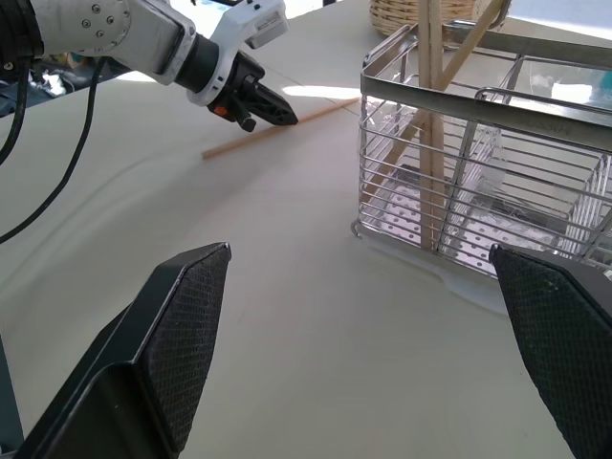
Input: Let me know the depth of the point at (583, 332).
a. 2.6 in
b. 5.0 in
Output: a
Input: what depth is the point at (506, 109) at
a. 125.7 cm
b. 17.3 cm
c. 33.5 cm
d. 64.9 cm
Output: b
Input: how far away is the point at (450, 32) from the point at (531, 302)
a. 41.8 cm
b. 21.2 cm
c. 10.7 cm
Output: b
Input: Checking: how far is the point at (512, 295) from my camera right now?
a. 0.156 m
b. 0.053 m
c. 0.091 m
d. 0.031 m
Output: c
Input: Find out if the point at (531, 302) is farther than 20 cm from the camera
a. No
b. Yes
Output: a
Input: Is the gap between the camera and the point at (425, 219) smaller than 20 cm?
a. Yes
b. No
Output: b
